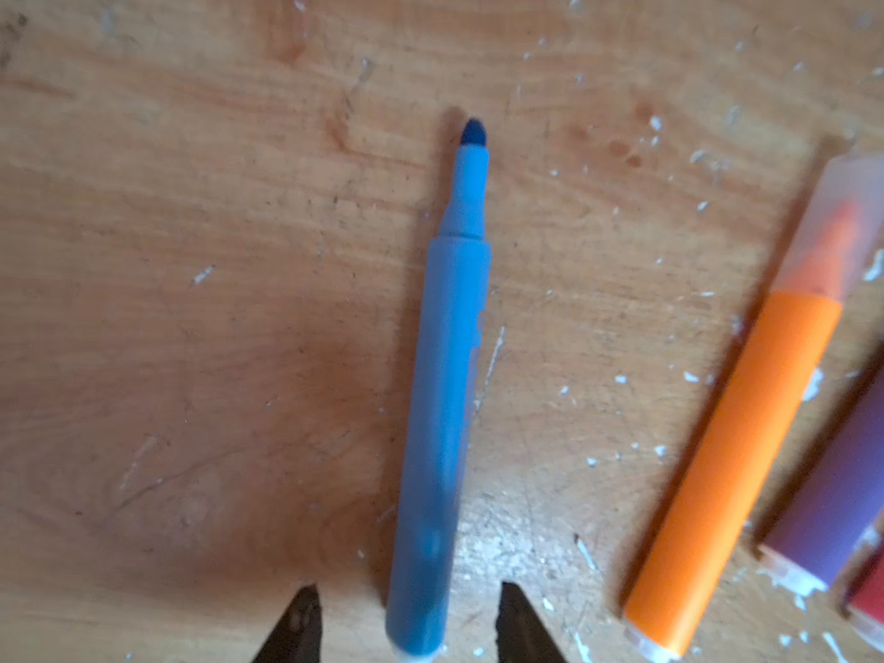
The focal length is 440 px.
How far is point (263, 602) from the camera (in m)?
0.114
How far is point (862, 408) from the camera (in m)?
0.123
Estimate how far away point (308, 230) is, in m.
0.105
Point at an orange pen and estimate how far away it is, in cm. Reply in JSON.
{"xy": [861, 181], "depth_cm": 10.9}
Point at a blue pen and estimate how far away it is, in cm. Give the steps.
Position in the image: (457, 267)
Edges: (412, 390), (471, 398)
Size in the image = √((471 - 412)² + (398 - 390)²) = 60 px
Real size ≈ 1.4 cm
Distance = focal length · real size / size in the image = 440 · 1.4 / 60 = 10.3 cm
